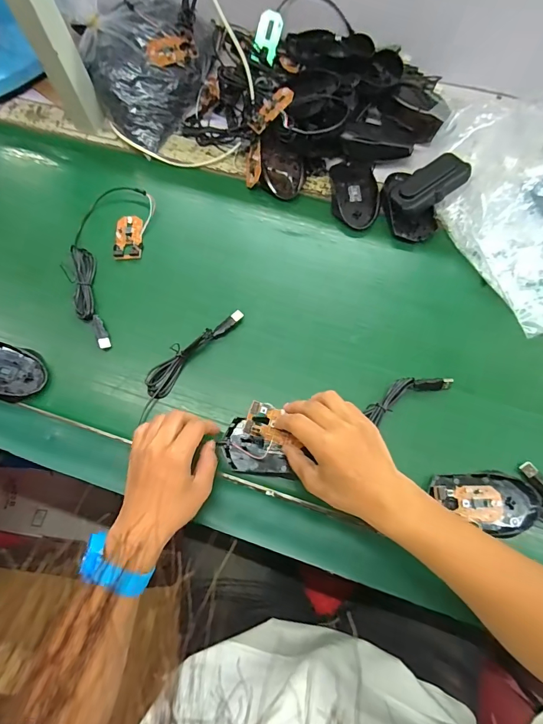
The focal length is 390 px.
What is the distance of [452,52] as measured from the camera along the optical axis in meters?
0.642

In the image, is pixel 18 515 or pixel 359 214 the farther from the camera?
pixel 18 515

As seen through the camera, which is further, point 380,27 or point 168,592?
point 380,27

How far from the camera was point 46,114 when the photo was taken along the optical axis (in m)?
0.636

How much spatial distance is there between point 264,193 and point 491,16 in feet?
1.518

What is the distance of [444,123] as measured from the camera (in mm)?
532

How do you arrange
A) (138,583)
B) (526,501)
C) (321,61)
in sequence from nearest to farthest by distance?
1. (138,583)
2. (526,501)
3. (321,61)

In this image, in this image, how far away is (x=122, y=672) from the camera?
18.21 inches

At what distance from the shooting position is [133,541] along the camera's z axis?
13.55 inches

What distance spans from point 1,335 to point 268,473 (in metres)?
0.389

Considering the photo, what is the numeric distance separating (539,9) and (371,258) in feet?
1.543

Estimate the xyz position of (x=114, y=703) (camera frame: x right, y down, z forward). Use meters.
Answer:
(-0.179, 0.389, 0.446)

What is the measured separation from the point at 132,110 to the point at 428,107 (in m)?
0.421

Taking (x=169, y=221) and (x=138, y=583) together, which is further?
(x=169, y=221)

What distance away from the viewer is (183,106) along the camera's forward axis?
1.990ft

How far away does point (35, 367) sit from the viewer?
0.484m

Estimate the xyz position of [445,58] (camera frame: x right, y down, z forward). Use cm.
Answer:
(28.7, -50.1, 64.7)

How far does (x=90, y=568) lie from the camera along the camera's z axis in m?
0.338

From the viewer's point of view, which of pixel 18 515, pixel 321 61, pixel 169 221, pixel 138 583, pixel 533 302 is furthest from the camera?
pixel 18 515

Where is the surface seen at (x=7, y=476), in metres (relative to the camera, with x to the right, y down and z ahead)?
(-0.760, 0.330, 1.126)

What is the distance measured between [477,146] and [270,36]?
372mm

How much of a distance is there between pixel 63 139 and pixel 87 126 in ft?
0.147

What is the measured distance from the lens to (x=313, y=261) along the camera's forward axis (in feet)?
1.732
